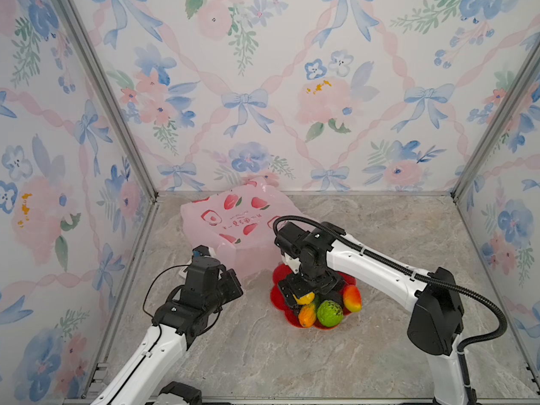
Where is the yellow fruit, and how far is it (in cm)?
(308, 298), 86.1 cm
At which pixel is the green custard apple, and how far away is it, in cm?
(330, 314), 82.9 cm
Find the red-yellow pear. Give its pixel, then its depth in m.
(353, 299), 0.875 m
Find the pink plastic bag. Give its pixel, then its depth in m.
(237, 224), 0.980 m
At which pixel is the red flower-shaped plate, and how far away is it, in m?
(277, 300), 0.919 m
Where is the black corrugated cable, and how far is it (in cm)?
(473, 288), 99.4 cm
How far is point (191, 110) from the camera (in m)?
1.019
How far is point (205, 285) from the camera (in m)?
0.625
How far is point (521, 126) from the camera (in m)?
0.959
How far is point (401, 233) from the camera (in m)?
1.139
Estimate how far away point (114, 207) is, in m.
1.029
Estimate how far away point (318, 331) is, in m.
0.899
